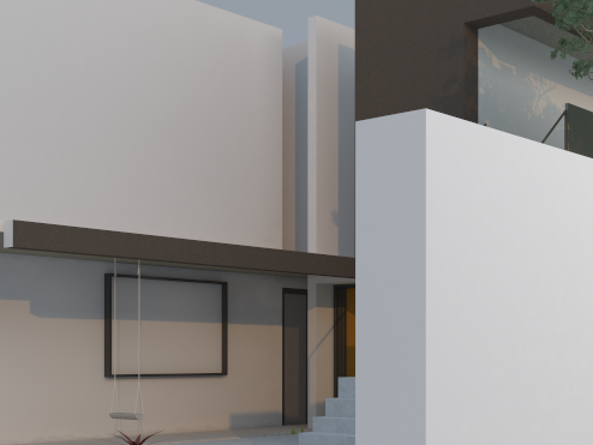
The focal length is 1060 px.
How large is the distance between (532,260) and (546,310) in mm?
335

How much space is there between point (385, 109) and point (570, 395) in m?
7.81

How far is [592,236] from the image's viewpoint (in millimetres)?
6861

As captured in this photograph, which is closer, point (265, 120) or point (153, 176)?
point (153, 176)

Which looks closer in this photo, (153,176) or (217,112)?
(153,176)

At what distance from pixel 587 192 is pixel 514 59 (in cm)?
742

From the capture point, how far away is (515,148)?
20.5ft

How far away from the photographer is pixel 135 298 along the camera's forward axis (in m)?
13.6

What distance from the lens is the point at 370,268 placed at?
19.0 ft

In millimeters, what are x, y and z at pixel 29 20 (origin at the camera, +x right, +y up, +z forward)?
(-3078, 2304, 12949)

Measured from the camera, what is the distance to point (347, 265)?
13668mm

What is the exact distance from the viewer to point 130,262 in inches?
527

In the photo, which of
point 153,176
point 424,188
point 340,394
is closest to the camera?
point 424,188

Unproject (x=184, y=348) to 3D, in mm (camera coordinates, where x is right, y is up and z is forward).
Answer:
(-1487, -1672, 14105)

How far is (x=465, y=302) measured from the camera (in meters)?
5.76

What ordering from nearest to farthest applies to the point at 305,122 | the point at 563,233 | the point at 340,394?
the point at 563,233 → the point at 340,394 → the point at 305,122

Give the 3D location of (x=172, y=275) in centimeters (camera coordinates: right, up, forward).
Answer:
(-163, -70, 1410)

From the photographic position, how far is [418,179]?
5615 millimetres

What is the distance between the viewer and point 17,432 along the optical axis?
12.2 meters

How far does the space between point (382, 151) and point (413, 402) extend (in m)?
1.37

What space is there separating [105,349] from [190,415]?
1.63 meters

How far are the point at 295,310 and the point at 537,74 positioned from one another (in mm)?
4825

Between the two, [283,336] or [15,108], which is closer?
[15,108]
